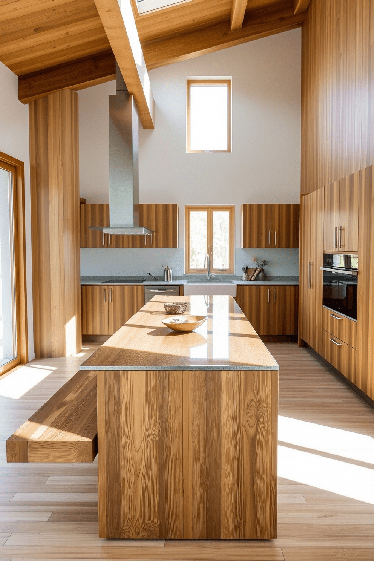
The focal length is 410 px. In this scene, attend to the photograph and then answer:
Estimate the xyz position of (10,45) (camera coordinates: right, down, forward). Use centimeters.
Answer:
(-174, -231, 403)

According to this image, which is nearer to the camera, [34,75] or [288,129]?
[34,75]

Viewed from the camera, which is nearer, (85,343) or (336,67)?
(336,67)

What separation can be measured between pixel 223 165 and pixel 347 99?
2.40m

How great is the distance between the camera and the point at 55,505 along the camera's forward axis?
215 cm

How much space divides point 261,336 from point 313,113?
3.14 m

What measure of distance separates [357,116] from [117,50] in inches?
92.1

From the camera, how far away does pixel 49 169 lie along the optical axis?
196 inches

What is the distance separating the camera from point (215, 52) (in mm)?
6250

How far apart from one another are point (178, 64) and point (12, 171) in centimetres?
324

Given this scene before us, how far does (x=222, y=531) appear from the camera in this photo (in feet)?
6.11

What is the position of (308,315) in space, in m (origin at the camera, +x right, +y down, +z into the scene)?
(1.55, 0.45, 5.21)

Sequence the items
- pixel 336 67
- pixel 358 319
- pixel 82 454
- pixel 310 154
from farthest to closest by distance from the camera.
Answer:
pixel 310 154, pixel 336 67, pixel 358 319, pixel 82 454

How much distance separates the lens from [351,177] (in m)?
3.77

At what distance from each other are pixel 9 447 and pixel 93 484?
78 centimetres

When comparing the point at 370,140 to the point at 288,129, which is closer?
the point at 370,140

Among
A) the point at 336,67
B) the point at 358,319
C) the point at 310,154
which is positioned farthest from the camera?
the point at 310,154

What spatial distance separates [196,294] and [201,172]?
77.2 inches

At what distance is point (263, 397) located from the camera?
1.80 metres

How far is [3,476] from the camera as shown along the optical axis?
8.00 feet

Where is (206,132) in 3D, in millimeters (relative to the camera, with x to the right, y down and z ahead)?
(299, -2321, 6445)

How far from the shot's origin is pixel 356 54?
3.96 meters

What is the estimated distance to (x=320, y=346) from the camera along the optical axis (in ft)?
15.4
